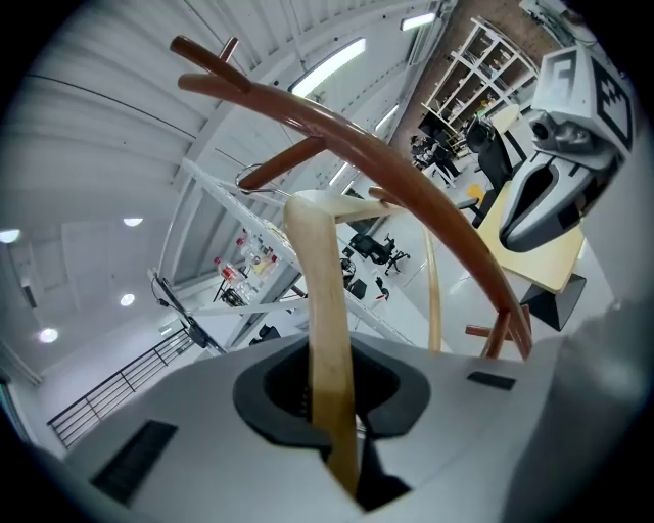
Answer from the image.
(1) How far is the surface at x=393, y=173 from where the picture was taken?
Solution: 11.9 centimeters.
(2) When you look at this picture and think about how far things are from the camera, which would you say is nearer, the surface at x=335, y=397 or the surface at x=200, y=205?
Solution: The surface at x=335, y=397.
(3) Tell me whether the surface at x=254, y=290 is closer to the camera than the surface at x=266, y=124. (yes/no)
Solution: Yes.
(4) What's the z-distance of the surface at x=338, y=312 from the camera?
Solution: 9.3 centimeters.
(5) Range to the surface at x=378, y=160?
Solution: 11.8 centimeters.
